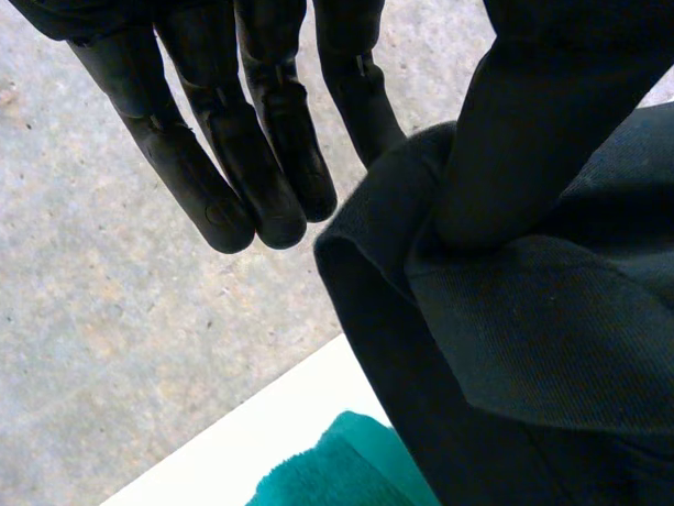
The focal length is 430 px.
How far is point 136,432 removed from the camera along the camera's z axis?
49.5 cm

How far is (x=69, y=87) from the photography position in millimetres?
460

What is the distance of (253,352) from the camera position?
528mm

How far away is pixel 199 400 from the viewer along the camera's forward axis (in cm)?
51.3

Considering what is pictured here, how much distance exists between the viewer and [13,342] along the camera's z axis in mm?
456

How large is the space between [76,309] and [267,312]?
0.694 feet

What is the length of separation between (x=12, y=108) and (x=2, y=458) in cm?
37.4

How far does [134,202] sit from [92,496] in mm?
337

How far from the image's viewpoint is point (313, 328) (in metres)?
0.548

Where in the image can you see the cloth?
(553, 351)

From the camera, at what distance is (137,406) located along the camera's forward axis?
0.494m

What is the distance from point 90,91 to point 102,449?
0.400 m

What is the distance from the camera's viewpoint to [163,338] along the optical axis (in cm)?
49.9

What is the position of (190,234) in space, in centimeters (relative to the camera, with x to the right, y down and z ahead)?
(-17.0, -2.1, 50.2)

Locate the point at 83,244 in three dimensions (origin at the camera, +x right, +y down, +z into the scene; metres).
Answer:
(-0.280, -0.009, 0.471)
